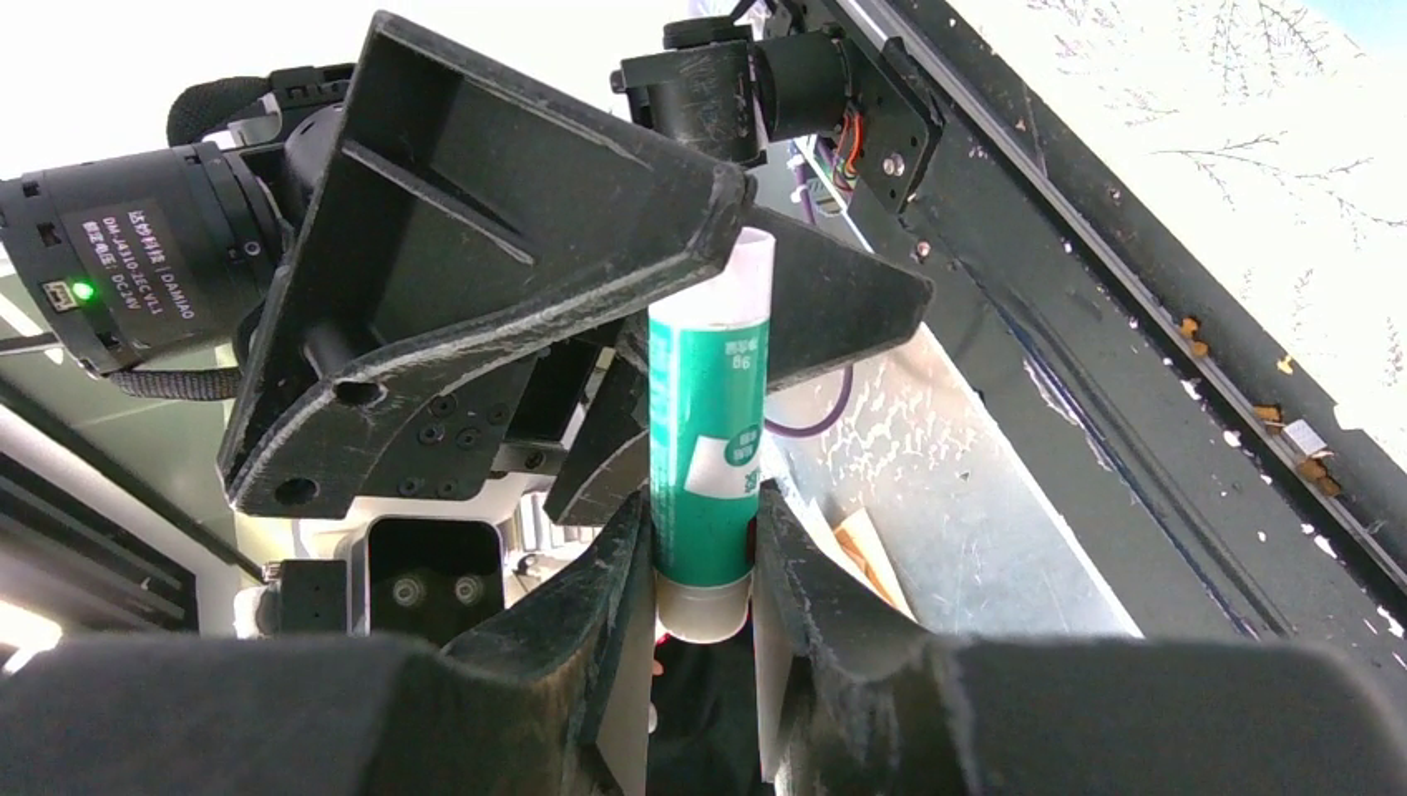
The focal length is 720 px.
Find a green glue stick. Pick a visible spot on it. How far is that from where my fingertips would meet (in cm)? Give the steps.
Where the fingertips would meet: pixel (706, 494), depth ≈ 14.9 cm
Green glue stick: pixel (709, 415), depth ≈ 11.3 cm
Forward = object depth − fingertip depth = 11.3 − 14.9 = -3.6 cm
Right of the fingertips ≈ 0.1 cm
Down from the fingertips ≈ -1.7 cm
Straight-line distance = √(forward² + right² + down²) = √((-3.6)² + 0.1² + (-1.7)²) = 4.0 cm
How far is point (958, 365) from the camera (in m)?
0.454
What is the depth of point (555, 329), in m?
0.111
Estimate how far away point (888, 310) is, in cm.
14.0
